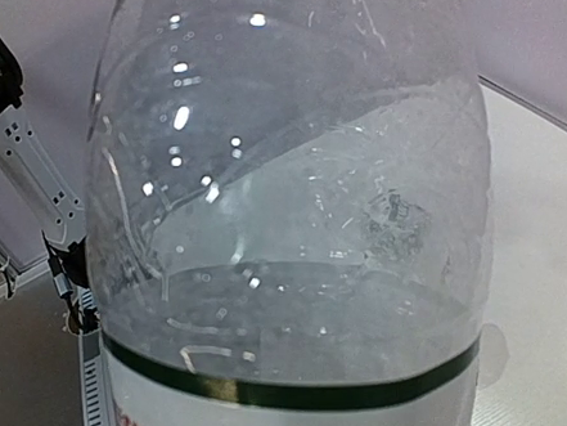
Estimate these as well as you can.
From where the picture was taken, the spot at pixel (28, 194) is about 46.0 centimeters away.
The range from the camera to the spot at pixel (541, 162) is 55.9 centimeters.
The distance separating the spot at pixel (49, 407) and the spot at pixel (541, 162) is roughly 78.1 centimeters.
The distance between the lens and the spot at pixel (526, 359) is 38.0 centimeters.
